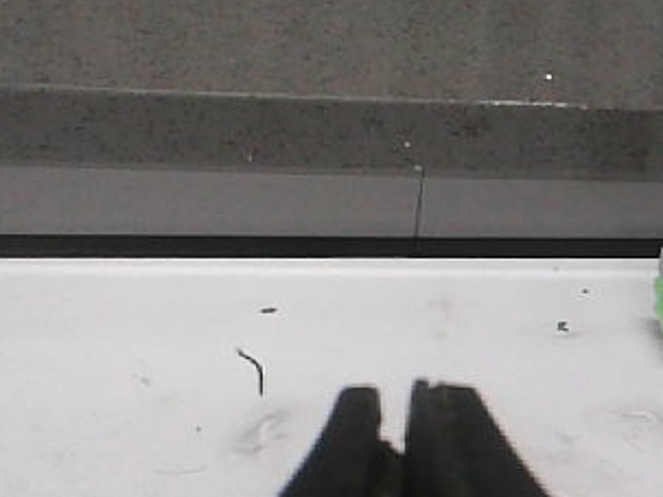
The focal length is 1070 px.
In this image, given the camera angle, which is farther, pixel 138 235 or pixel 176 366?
pixel 138 235

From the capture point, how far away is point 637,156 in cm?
54.0

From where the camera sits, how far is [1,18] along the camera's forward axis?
0.568m

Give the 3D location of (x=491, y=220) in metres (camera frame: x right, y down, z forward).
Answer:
(0.086, -0.015, 0.569)

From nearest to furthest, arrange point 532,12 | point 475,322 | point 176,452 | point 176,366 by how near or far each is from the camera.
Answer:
point 176,452 → point 176,366 → point 475,322 → point 532,12

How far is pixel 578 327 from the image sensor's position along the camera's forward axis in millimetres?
531

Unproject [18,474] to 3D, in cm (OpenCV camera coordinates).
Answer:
(-12.2, 8.8, 43.7)

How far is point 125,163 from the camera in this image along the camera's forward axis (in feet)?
1.745

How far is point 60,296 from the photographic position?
0.532 metres

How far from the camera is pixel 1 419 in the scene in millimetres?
462

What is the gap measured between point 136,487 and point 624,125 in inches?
11.34

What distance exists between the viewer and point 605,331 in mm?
528

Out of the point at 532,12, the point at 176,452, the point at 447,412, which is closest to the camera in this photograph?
the point at 447,412

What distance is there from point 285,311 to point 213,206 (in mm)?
69

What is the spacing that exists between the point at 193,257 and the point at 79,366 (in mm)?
105

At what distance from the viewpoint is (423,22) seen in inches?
23.55

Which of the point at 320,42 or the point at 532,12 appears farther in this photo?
the point at 532,12

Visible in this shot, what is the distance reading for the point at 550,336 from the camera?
20.62 inches

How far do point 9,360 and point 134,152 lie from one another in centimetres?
11.3

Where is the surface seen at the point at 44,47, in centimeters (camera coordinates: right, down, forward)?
(-14.1, -10.0, 54.1)

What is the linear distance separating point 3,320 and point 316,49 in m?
0.204

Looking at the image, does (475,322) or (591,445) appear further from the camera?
(475,322)

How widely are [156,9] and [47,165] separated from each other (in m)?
0.114
